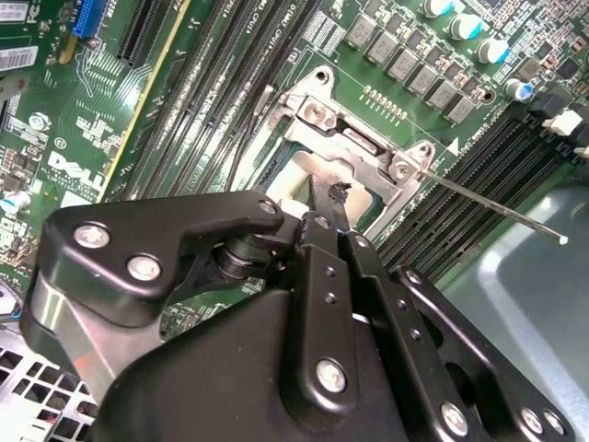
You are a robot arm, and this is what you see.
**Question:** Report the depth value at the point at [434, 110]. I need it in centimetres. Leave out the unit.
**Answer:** 15.3

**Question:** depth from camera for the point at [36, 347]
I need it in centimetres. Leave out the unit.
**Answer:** 7.6

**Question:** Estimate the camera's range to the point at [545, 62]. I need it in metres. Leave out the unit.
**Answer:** 0.142

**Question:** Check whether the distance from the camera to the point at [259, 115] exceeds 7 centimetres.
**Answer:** yes

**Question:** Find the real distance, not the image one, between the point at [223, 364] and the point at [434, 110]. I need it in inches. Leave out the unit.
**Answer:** 5.3

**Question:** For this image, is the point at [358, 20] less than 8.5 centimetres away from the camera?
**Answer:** no

